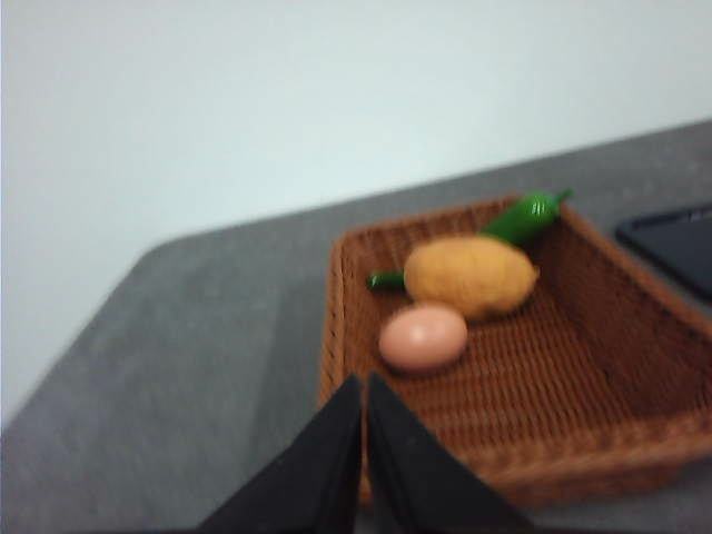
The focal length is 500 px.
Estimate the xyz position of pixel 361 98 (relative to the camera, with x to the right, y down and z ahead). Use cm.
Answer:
(-0.4, -22.5, 67.3)

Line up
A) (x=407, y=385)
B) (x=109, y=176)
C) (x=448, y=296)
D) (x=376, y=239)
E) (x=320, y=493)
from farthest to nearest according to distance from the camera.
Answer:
(x=109, y=176), (x=376, y=239), (x=448, y=296), (x=407, y=385), (x=320, y=493)

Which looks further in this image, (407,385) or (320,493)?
(407,385)

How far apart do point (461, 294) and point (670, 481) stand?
15.9 centimetres

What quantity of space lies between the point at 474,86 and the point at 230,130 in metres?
0.332

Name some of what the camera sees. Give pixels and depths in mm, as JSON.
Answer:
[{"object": "basket", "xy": [579, 334], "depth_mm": 341}, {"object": "green pepper", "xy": [530, 216], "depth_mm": 396}, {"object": "egg", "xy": [423, 336], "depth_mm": 321}, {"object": "orange fruit", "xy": [470, 274], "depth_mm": 348}]

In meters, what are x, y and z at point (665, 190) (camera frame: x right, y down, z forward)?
(0.321, -0.082, 0.541)

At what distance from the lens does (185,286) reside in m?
0.580

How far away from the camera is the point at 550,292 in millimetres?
392

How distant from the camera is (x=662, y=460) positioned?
7.72 inches

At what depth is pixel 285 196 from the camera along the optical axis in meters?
0.716

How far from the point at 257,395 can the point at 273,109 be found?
0.426 metres

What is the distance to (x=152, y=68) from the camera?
635mm

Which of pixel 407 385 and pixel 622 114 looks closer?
pixel 407 385

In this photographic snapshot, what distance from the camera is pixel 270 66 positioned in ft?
2.121

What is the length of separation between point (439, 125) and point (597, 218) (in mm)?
270

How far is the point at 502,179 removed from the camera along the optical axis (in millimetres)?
681

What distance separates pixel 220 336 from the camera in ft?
1.507
